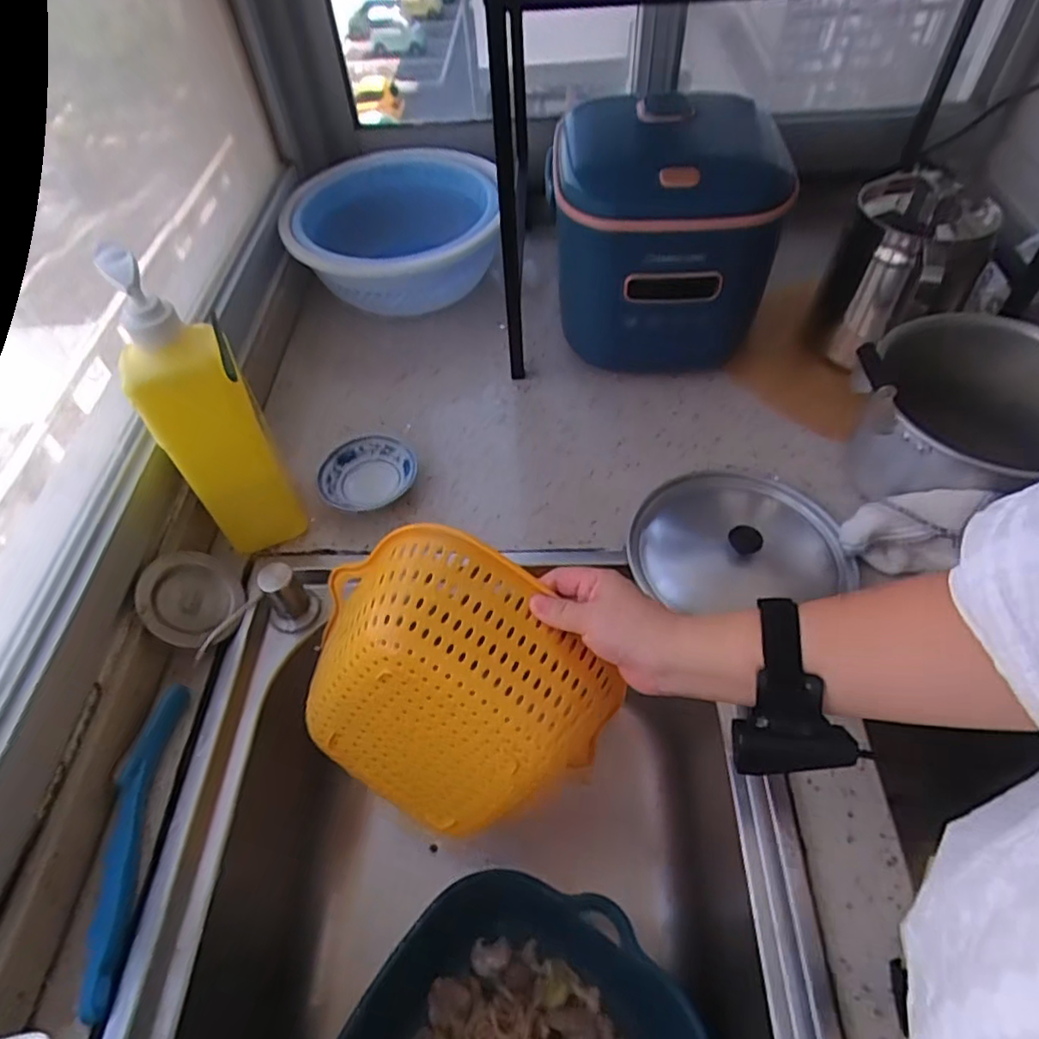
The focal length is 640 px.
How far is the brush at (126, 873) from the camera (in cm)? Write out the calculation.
Opposite edges: (171, 685), (86, 1026)
True size across the view ≈ 25.3 cm
Size in the image = sqrt((171 - 86)^2 + (1026 - 685)^2) = 351 px
Depth = focal length * true size / size in the image = 640 * 25.3 / 351 = 46.1 cm
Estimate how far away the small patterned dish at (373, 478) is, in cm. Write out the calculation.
Opposite edges: (317, 475), (417, 475)
True size across the view ≈ 10.1 cm
Size in the image = 417 - 317 = 100 px
Depth = focal length * true size / size in the image = 640 * 10.1 / 100 = 64.6 cm
